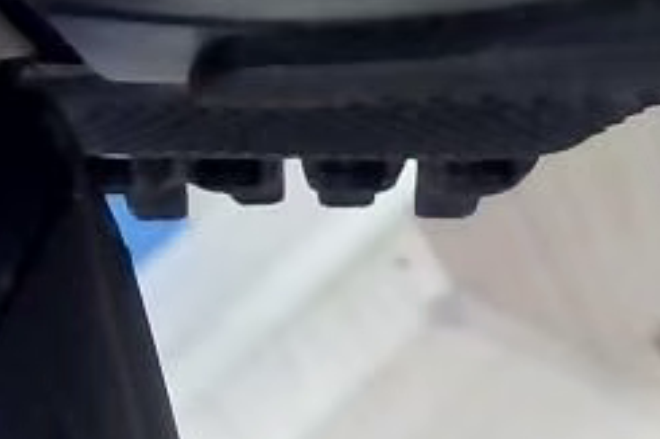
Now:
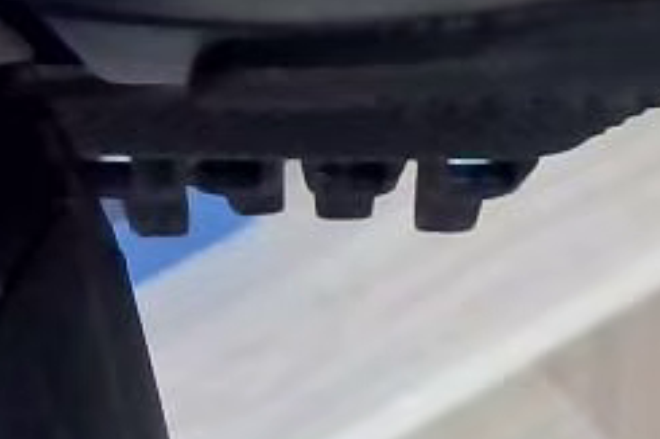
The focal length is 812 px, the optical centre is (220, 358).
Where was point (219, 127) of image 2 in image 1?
on the gripper
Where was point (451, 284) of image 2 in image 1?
hidden
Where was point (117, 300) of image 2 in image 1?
on the gripper
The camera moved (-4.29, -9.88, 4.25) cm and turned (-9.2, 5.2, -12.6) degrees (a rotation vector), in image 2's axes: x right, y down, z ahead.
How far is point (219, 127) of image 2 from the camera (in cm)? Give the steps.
In image 1: it moves with the camera, so can't triangulate
Depth by eye ≈ 7.0 cm
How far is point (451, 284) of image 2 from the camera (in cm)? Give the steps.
In image 1: hidden, so can't triangulate
Depth by eye ≈ 24.7 cm
